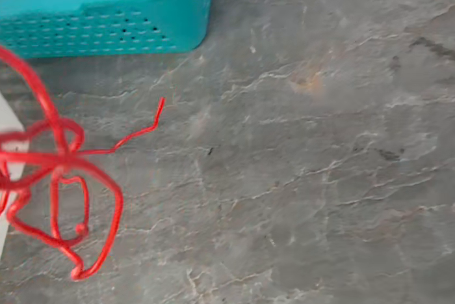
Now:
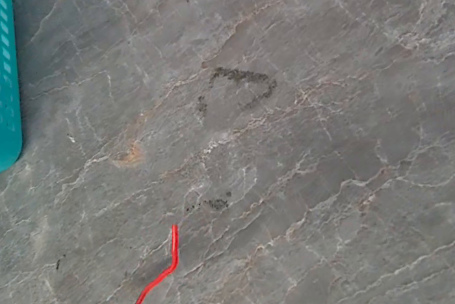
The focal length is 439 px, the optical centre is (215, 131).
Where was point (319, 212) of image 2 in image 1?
out of view
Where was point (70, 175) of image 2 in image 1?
[243, 79]
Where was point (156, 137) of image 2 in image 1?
[340, 77]
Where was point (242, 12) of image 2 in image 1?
out of view
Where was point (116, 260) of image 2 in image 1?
[269, 167]
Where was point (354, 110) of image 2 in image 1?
out of view
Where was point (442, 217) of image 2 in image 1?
out of view
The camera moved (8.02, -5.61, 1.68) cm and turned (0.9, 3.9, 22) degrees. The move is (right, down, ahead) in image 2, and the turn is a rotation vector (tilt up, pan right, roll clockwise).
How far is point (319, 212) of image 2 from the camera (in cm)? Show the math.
Same point in image 1: out of view, so can't triangulate
Depth by eye ≈ 22.4 cm
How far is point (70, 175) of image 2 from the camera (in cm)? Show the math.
Same point in image 1: (243, 79)
Lens distortion: small
Corrected for the turn = (243, 79) rotated by (-0.9, -3.9, -22) degrees = (194, 85)
Disparity in x = 194 - 70 = 124 px
Pixels from centre = 194 - 215 = -21 px
Depth = (focal length × move right - pixels from centre × move ahead) / disparity = (439 × 8.02 - (-21) × 1.68) / 124 = (3520.78 - (-35.28)) / 124 = 3556.06 / 124 = 28.7 cm
